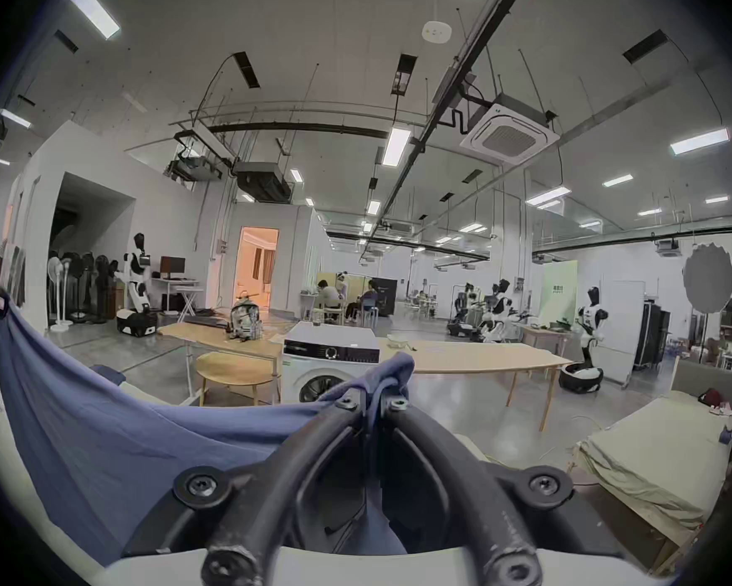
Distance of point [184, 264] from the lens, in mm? 4639 millimeters.
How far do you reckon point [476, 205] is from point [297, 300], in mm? 6517 millimeters.
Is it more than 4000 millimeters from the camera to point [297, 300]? Yes.
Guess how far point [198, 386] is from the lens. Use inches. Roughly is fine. 74 inches.
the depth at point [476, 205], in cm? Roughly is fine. 717 centimeters.
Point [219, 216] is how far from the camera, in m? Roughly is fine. 5.29 meters.
